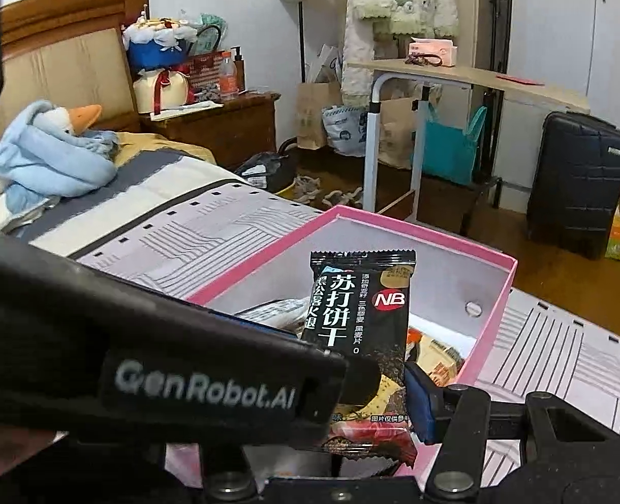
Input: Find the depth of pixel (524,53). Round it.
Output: Pixel (524,53) sits about 1.22 m away.
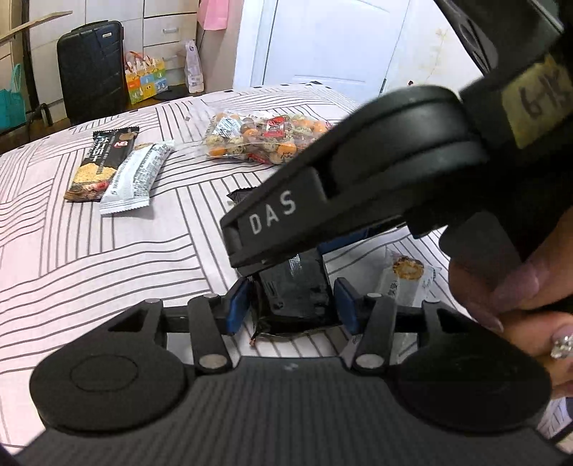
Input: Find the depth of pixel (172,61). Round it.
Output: Pixel (172,61) sits about 1.34 m away.
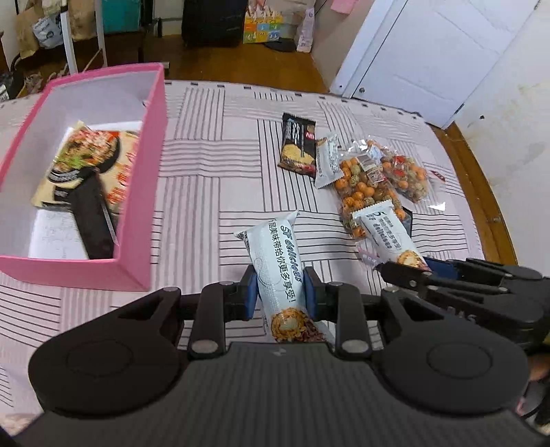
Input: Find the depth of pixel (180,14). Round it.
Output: Pixel (180,14) sits about 1.17 m away.
